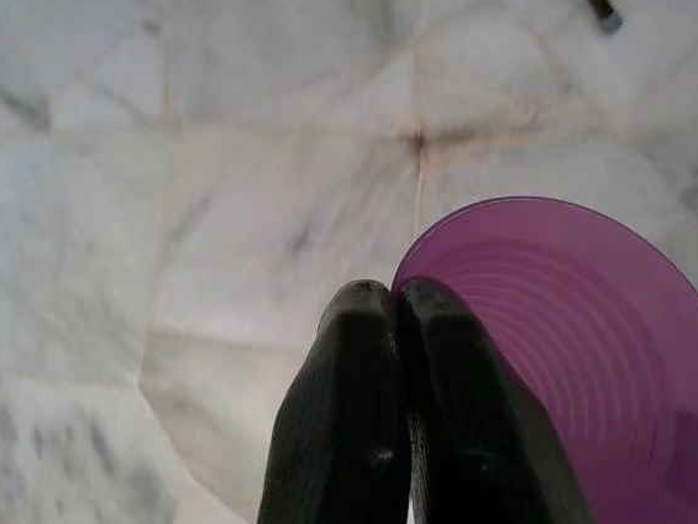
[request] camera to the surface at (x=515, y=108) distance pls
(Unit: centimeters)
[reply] around 69.3 cm
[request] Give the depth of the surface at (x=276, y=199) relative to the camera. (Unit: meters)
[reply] around 0.750 m
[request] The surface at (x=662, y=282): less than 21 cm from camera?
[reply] yes
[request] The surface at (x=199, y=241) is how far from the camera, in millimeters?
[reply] around 770 mm
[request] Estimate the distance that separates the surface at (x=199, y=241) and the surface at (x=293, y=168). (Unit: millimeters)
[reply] around 182 mm
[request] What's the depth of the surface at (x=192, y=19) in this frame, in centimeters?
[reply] around 81.3 cm
